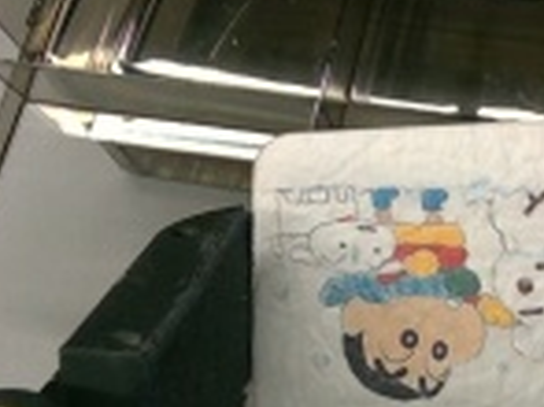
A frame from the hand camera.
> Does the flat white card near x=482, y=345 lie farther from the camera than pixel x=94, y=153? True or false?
false
